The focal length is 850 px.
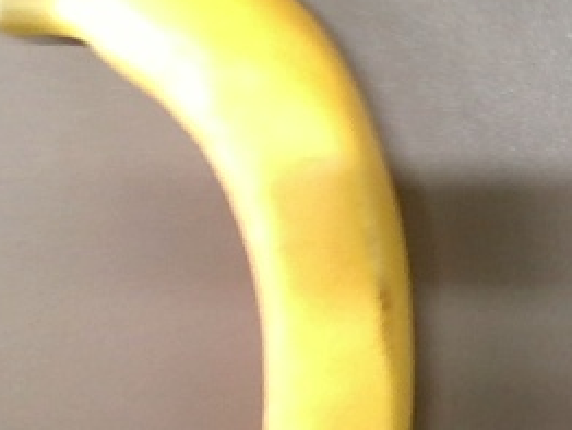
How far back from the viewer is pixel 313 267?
0.187m

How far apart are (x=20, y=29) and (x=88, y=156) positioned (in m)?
0.035

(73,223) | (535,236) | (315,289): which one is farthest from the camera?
(73,223)

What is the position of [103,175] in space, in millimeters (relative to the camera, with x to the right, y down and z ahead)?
(-48, -10, 244)

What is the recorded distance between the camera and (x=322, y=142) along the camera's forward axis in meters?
0.189

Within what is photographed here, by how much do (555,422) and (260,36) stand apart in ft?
0.401

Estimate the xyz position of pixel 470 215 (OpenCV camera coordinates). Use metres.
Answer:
(0.048, 0.000, 0.216)

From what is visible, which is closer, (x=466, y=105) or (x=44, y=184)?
(x=466, y=105)

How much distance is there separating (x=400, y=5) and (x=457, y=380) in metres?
0.098

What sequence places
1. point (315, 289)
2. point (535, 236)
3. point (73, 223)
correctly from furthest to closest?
point (73, 223) → point (535, 236) → point (315, 289)

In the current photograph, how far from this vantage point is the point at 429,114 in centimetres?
21.7

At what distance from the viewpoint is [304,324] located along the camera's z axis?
0.188 m

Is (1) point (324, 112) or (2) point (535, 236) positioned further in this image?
(2) point (535, 236)

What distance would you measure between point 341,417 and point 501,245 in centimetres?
6.3

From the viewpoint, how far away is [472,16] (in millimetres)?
212

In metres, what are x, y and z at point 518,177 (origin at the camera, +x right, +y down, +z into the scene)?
(0.059, -0.010, 0.212)

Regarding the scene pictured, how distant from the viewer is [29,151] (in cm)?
24.9

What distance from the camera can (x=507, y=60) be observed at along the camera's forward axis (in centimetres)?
21.0

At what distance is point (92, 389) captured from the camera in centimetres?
25.1

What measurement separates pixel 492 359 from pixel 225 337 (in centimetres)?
7.3

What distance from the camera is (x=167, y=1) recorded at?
199 millimetres
